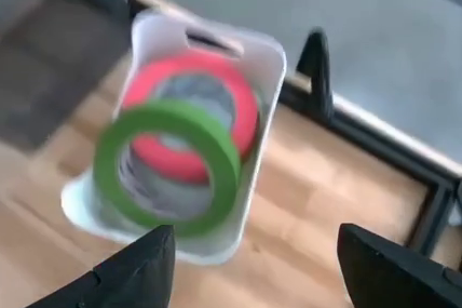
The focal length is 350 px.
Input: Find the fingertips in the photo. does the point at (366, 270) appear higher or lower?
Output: lower
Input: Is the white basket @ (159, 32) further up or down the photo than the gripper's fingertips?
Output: up
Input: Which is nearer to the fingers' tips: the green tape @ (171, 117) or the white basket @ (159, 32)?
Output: the green tape
